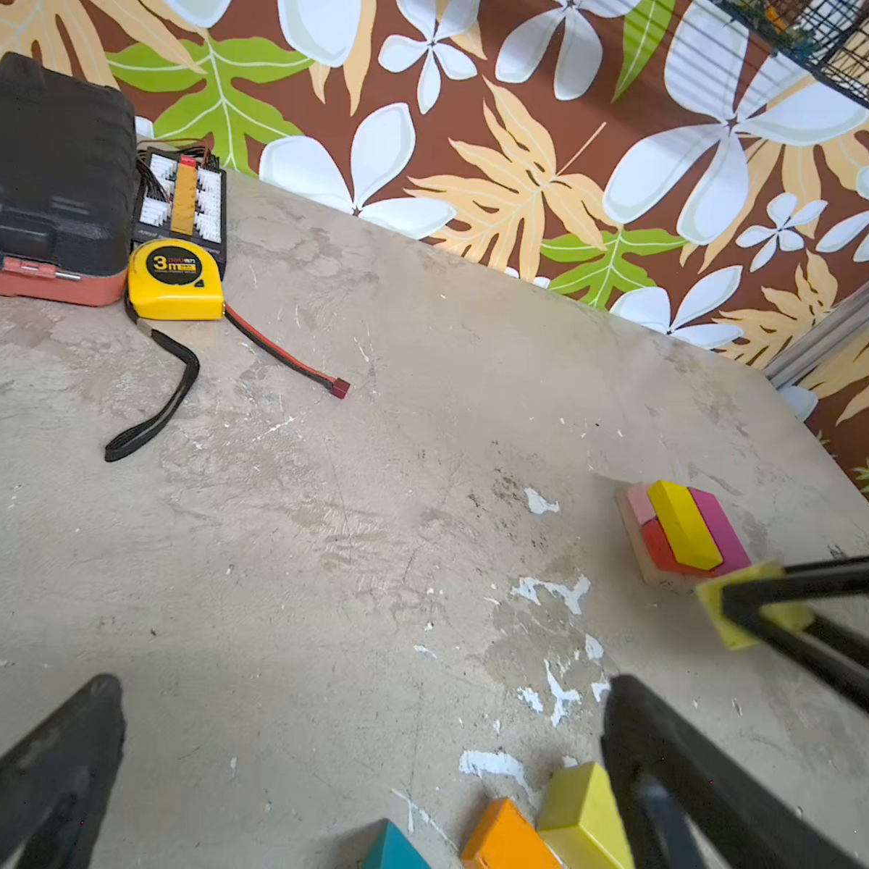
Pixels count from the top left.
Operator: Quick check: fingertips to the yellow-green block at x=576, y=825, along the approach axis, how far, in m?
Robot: about 0.050 metres
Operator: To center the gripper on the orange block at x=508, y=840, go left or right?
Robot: right
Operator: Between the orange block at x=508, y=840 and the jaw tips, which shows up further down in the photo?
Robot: the orange block at x=508, y=840
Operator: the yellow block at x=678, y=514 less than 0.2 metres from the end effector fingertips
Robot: no
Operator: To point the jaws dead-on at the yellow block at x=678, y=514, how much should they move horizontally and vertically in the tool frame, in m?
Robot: 0.227 metres right / 0.118 metres down
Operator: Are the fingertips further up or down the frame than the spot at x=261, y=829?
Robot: up
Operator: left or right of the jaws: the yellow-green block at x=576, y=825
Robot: right
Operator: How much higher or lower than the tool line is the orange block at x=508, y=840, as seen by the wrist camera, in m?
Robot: 0.148 metres down
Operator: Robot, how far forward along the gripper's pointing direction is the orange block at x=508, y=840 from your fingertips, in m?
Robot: about 0.048 metres
